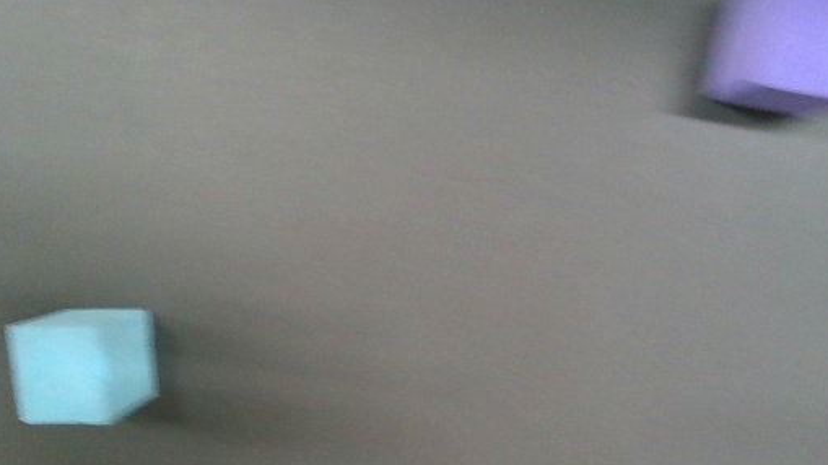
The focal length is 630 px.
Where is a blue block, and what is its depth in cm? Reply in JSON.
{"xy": [78, 363], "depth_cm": 35.9}
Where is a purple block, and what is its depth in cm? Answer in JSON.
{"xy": [814, 36], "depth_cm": 31.7}
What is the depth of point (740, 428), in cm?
41.4
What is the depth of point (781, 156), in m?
0.380
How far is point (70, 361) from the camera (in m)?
0.359
